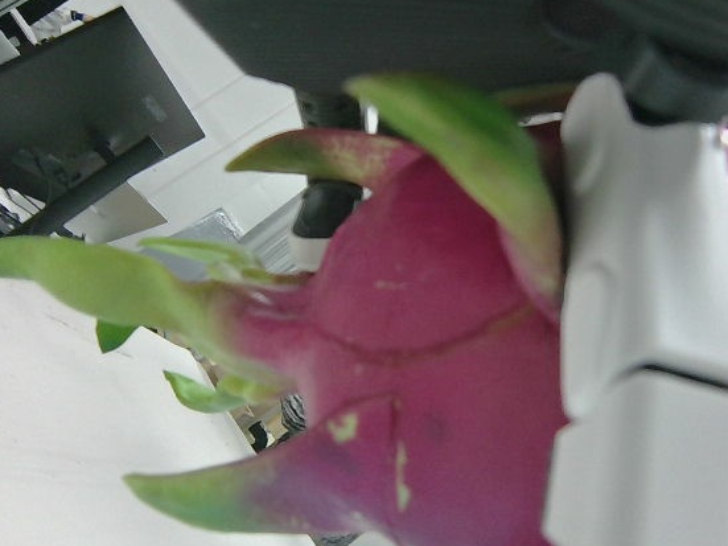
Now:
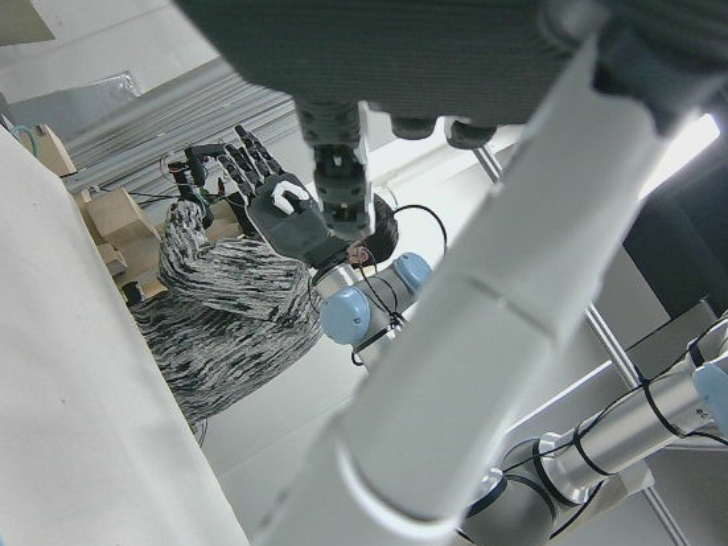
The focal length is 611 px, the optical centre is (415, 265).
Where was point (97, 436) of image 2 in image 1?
out of view
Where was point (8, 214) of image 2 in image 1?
[163, 426]
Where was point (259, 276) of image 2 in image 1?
hidden
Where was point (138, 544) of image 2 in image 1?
out of view
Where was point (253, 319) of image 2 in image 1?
hidden
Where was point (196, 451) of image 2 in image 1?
out of view
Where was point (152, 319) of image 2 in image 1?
hidden
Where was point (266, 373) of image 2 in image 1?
hidden
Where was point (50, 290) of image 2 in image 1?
hidden
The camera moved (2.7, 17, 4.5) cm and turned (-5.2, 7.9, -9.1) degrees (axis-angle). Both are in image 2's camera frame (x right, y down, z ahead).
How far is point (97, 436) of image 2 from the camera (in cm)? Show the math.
In image 1: out of view, so can't triangulate
Estimated depth ~ 76.8 cm
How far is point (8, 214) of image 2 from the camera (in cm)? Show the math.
In image 1: (163, 426)
Lens distortion: small
Without the rotation = (163, 426) rotated by (5.2, -7.9, 9.1) degrees = (44, 327)
Shift in y = 327 - 214 = 113 px
Pixels from centre = 327 - 265 = 62 px
Depth = (focal length * move down - pixels from centre * move ahead) / shift = (611 * 17 - 62 * 4.5) / 113 = (10387 - 279) / 113 = 10108 / 113 = 89.5 cm
